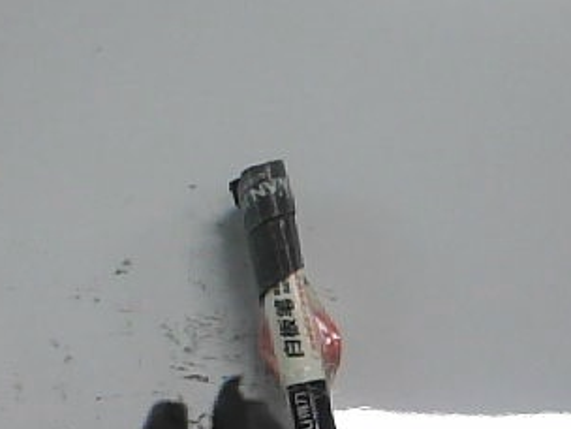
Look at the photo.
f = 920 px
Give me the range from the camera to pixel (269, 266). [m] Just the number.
0.321
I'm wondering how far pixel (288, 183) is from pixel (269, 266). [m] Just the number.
0.034
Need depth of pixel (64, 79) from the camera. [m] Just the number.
0.364
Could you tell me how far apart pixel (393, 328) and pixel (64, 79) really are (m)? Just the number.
0.161
